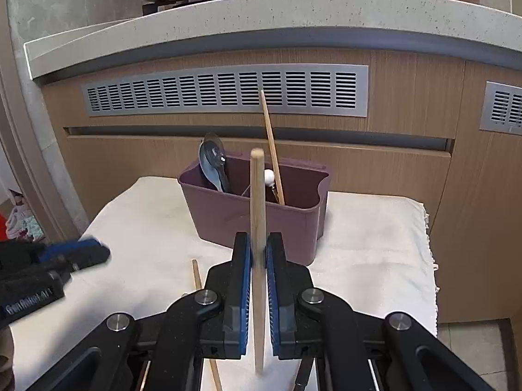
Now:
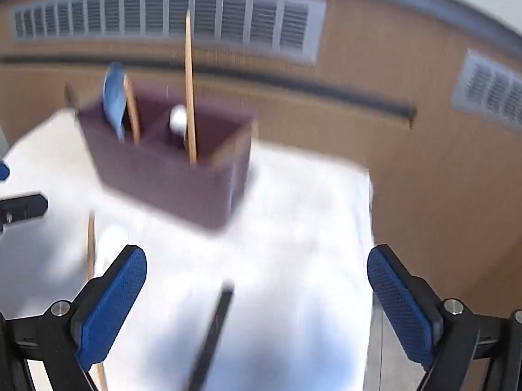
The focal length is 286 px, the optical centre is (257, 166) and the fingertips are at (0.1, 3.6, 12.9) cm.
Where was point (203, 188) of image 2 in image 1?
[296, 226]
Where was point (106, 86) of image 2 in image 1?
[201, 151]
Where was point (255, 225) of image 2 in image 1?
[336, 254]
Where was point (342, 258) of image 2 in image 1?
[408, 272]
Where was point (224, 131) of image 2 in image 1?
[309, 178]
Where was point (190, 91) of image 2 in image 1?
[273, 149]
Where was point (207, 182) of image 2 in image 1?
[300, 221]
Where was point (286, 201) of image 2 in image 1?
[358, 232]
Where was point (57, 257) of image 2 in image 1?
[167, 297]
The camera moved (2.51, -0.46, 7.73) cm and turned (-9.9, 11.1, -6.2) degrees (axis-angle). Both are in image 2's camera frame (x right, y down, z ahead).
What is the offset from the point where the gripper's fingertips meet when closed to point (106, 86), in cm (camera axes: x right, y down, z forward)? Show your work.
Match in image 1: (201, 151)
Lens distortion: too large to triangulate
Depth by eye ≈ 27.8 cm
Right of the camera ≈ -16.8 cm
Down from the camera ≈ -8.9 cm
From the fingertips = (right, down, depth) - fingertips = (-16.8, -8.9, 27.8) - (0.1, 3.6, 12.9) = (-16.9, -12.5, 14.9) cm
Is that point where the fingertips would close? no
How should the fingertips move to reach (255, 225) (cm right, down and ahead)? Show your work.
Match in image 1: (336, 254)
Lens distortion: too large to triangulate
Depth by eye ≈ 30.6 cm
Right of the camera = (x - centre x) × depth / focal length = (255 - 257) × 30.6 / 286 = -0.2 cm
Down from the camera = (y - centre y) × depth / focal length = (225 - 166) × 30.6 / 286 = 6.3 cm
From the fingertips = (right, down, depth) - fingertips = (-0.2, 6.3, 30.6) - (0.1, 3.6, 12.9) = (-0.3, 2.7, 17.7) cm
Is that point where the fingertips would close? no
